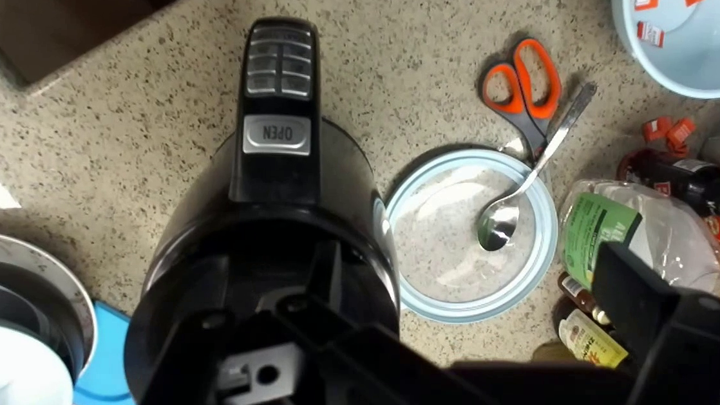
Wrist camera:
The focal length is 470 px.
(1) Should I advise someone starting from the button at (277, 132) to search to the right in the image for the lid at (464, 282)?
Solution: Yes
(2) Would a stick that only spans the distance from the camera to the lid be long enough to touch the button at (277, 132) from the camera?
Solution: Yes
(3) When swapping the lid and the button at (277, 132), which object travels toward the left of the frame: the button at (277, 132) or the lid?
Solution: The lid
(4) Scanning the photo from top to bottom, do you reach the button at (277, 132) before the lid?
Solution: Yes
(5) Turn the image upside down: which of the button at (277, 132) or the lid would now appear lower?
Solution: The button
